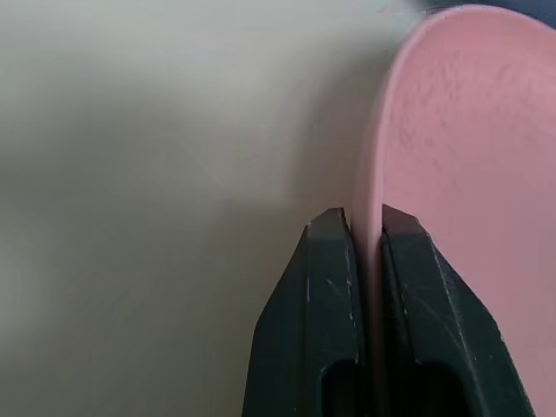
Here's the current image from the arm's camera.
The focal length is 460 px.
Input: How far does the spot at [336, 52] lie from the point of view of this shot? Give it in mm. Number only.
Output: 153
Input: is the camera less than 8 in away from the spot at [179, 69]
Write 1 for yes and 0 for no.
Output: 1
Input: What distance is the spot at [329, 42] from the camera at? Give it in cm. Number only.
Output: 15.4
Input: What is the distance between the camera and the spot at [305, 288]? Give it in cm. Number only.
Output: 6.8
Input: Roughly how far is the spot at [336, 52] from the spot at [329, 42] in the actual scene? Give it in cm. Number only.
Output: 0.5
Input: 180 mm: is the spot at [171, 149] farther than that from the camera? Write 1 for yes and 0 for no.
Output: 0
